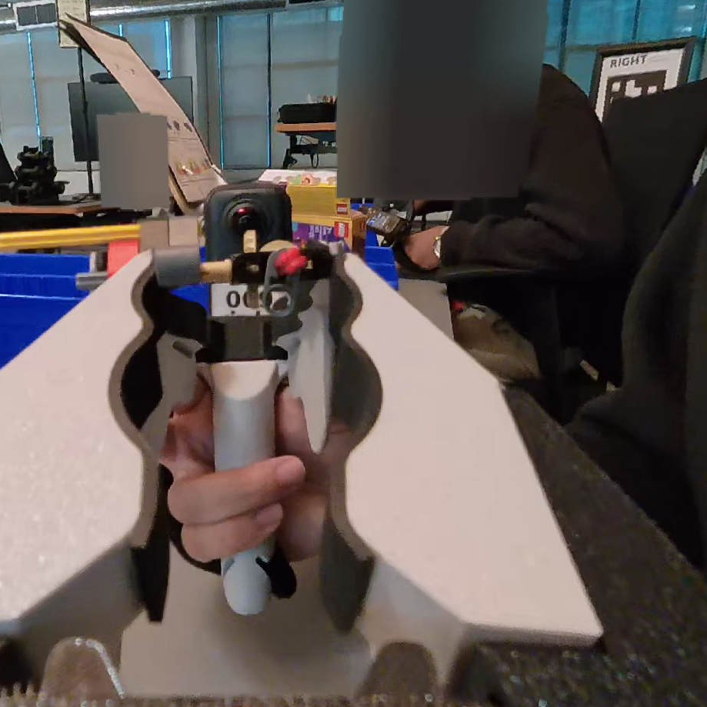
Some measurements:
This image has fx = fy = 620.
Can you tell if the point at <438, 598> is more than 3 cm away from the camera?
yes
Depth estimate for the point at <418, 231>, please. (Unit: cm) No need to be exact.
Estimated at 117 cm.
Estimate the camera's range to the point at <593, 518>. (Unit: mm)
Approximately 82 mm.
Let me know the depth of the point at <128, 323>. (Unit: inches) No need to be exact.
The point at <128, 323> sits about 4 in away.
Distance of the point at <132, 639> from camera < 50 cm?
yes
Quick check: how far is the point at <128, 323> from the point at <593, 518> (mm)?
approx 75 mm
